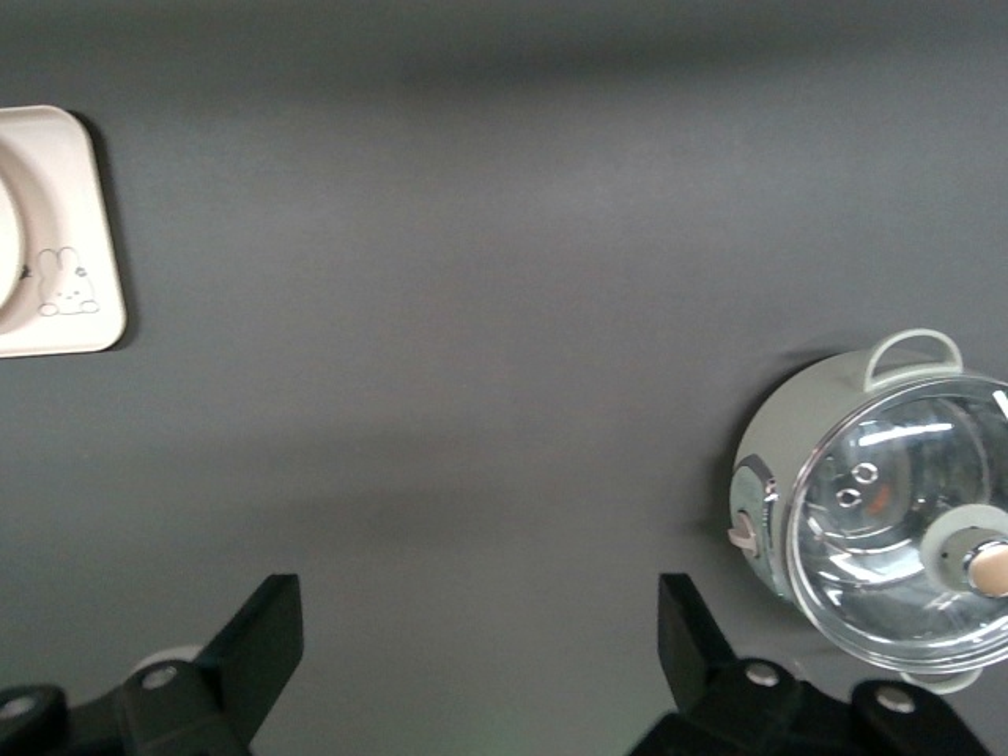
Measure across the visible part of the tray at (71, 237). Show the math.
Actual span: about 22.2 cm
Edges: (63, 111), (63, 353)
Apparent span = 353 - 111 = 242 px
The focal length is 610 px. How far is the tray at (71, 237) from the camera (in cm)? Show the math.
Depth = focal length * actual span / apparent span = 610 * 22.2 / 242 = 56.0 cm
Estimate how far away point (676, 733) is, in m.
0.084
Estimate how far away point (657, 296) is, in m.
0.562
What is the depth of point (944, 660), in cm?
48.0
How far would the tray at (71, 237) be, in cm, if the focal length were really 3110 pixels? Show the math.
Depth = focal length * actual span / apparent span = 3110 * 22.2 / 242 = 285.3 cm
